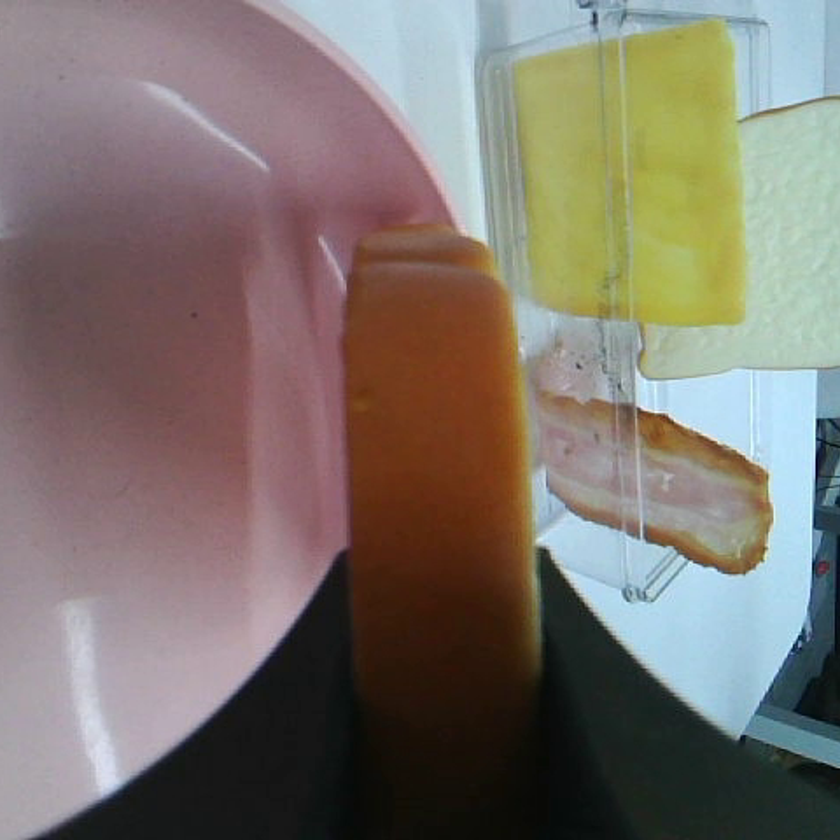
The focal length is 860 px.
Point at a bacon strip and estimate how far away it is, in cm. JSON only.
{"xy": [704, 506], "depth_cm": 26.2}
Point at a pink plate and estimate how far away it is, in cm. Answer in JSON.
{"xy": [128, 191], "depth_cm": 17.4}
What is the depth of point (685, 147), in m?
0.237
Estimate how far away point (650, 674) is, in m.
0.085
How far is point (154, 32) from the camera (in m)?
0.161
